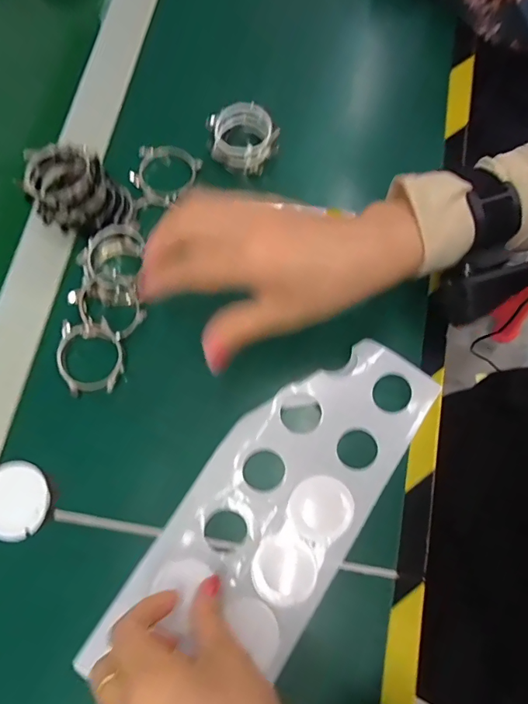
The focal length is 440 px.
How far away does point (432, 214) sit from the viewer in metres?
0.254

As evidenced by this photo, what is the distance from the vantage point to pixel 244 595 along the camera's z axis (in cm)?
27.3

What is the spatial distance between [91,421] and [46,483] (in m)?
0.050

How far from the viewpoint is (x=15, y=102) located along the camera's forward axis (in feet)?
1.921

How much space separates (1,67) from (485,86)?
1.906ft

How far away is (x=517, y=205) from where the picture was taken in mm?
265

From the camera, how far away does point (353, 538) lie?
27.9cm

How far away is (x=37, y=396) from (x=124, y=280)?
0.103m

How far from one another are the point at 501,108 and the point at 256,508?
610 millimetres

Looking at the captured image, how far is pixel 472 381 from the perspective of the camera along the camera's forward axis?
97.5 centimetres

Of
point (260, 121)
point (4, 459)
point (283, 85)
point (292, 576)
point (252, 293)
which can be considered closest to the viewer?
point (252, 293)

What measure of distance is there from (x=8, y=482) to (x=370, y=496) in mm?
243

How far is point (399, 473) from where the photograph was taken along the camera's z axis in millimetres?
293

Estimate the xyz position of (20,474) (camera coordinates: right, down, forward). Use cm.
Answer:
(-16.2, 8.4, 30.9)

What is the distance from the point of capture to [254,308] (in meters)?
0.252

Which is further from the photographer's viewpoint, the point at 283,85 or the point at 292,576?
the point at 283,85

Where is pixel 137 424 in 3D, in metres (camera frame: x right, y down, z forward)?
(-0.095, 0.057, 0.343)

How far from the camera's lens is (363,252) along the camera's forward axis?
0.821 ft

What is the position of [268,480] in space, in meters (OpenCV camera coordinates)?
(0.004, 0.089, 0.296)

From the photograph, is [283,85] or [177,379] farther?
[283,85]

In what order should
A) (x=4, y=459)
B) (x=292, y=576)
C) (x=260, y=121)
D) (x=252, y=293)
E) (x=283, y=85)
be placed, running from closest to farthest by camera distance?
(x=252, y=293) < (x=292, y=576) < (x=4, y=459) < (x=260, y=121) < (x=283, y=85)

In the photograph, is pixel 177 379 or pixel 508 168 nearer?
pixel 508 168

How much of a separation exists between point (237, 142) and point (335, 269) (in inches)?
8.29
